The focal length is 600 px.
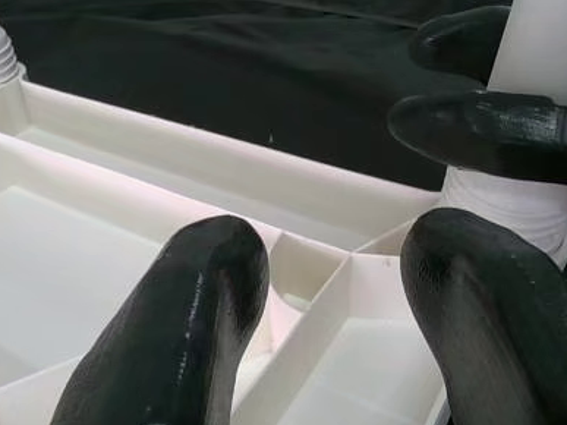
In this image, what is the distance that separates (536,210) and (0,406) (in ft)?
0.641

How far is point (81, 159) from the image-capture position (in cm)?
36.0

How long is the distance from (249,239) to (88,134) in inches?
11.82

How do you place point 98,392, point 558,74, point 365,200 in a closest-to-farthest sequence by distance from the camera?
point 98,392
point 558,74
point 365,200

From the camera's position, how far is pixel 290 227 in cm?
29.7

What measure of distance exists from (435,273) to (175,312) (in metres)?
0.039

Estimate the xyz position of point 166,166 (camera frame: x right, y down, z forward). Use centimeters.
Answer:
(-6.8, -2.7, 34.5)

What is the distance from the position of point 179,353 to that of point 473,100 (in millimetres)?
161

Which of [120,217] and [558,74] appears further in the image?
[120,217]

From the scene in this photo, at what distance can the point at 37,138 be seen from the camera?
372 mm

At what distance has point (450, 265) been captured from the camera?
0.267 feet

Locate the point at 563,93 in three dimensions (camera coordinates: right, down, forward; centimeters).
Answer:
(9.1, -3.9, 19.3)

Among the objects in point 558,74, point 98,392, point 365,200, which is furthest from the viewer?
point 365,200

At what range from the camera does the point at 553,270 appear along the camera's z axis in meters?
0.073

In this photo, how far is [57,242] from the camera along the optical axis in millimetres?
300

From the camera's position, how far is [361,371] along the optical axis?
225mm

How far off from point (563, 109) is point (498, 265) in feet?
0.447

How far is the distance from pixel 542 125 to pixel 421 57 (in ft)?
0.252

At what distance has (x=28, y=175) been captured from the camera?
0.329 meters

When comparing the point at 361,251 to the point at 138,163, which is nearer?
the point at 361,251

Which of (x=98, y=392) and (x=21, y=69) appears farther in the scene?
(x=21, y=69)

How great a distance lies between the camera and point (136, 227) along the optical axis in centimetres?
29.6

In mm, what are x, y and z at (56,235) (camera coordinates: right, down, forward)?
(-116, 12, 305)
